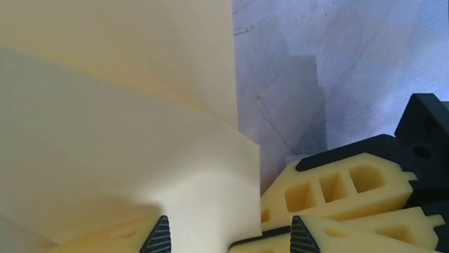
<question>wrist camera vertical offset from the gripper's centerline to the paper at (121, 0)
Answer in cm. Use a full sentence.</question>
<answer>The gripper's vertical error to the paper at (121, 0), expressed in its own frame, is 6.1cm up.</answer>
<question>Could you tell me how far to the left or right the paper at (121, 0) is from the fingers, in cm? Use a full sentence.</question>
<answer>Seen from the wrist camera, the paper at (121, 0) is offset from the fingertips by 2.1cm to the left.</answer>
